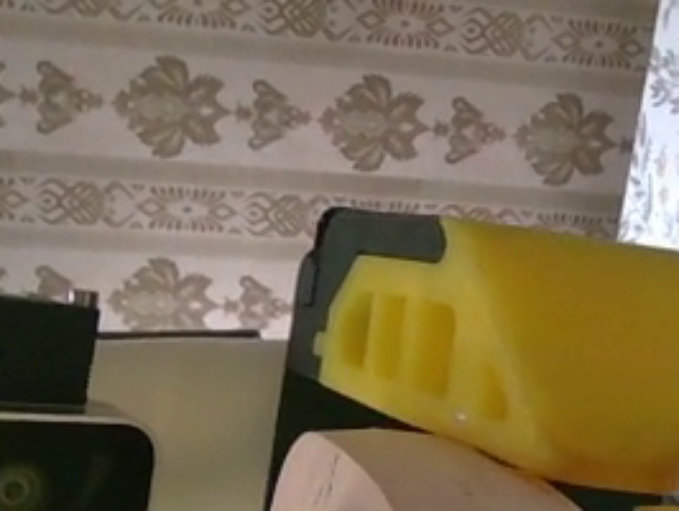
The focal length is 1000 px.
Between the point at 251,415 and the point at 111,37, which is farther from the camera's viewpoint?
the point at 111,37

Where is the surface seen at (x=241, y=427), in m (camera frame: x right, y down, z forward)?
(-0.017, 0.031, 0.185)

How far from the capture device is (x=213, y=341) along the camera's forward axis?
0.618ft

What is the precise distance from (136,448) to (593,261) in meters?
0.084

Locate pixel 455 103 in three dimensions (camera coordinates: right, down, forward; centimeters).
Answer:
(8.1, -10.5, 67.9)

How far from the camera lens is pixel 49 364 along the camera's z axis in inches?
6.69

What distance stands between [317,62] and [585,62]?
0.185 meters

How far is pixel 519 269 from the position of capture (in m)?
0.111

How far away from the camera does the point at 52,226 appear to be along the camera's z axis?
0.697 metres

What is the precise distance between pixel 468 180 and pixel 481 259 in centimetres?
59.5

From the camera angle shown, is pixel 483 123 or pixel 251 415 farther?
pixel 483 123

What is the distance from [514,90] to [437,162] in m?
0.073

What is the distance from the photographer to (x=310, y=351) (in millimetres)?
161

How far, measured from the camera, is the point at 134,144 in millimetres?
679

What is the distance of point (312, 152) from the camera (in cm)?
68.7

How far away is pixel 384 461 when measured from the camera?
96 mm

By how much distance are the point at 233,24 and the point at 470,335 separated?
569 millimetres

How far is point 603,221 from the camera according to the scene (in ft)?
2.353

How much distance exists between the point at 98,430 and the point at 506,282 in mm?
79

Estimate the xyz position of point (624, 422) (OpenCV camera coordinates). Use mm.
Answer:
(29, 17, 99)
